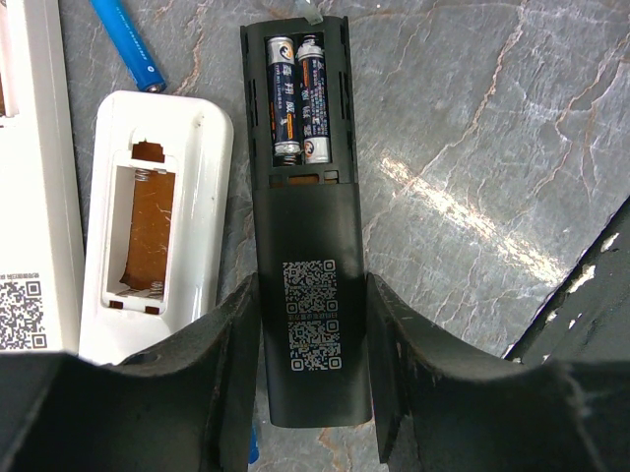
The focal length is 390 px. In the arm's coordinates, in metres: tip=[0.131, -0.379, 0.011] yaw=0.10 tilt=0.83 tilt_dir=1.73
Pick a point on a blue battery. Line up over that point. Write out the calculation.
Blue battery: at (116, 22)
Where the gripper would land: (315, 287)
Error right in the picture ≈ -0.074 m
Error up in the picture ≈ 0.100 m
Picture right, in the arm's axes = (cos(yaw), sin(yaw)) = (cos(0.10), sin(0.10)) = (0.995, 0.100)
Picture up, in the arm's axes = (-sin(yaw), cos(yaw)) = (-0.100, 0.995)
Move = error right · picture right + error up · picture up = -0.074 · (0.995, 0.100) + 0.100 · (-0.100, 0.995) = (-0.084, 0.092) m
Target = tip + move = (0.131, -0.379) + (-0.084, 0.092) = (0.047, -0.287) m
Length of the move = √((-0.084)² + 0.092²) = 0.125 m
Already lined up (within 0.02 m)? 0.125 ≥ 0.02, so no
